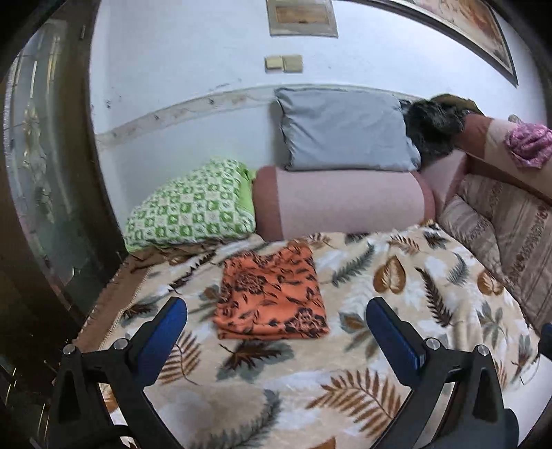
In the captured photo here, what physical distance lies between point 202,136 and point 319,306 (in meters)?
0.89

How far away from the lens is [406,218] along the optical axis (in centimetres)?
75.9

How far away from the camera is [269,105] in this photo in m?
0.82

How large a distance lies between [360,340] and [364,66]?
1.13 meters

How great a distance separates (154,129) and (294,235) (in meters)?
0.87

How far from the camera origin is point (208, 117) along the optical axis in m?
0.84

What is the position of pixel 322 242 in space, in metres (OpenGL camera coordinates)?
(0.161, -0.016, -0.712)

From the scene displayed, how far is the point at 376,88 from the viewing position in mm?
767

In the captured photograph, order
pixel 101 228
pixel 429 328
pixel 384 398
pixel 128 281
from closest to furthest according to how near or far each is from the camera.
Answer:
pixel 384 398 < pixel 429 328 < pixel 128 281 < pixel 101 228

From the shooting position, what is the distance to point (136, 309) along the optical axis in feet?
1.53

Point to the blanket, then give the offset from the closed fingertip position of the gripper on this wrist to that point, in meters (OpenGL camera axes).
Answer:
(397, 276), offset (0.346, -0.076, -0.394)

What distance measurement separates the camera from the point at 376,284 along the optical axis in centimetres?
51.6

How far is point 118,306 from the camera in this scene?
471 millimetres

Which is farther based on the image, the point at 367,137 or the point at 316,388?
the point at 367,137

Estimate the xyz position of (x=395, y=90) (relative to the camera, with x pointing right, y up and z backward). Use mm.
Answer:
(617, 755, -763)

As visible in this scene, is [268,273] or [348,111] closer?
[268,273]

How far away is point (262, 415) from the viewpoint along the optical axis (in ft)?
0.84

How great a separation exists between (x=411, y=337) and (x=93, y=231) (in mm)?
1250
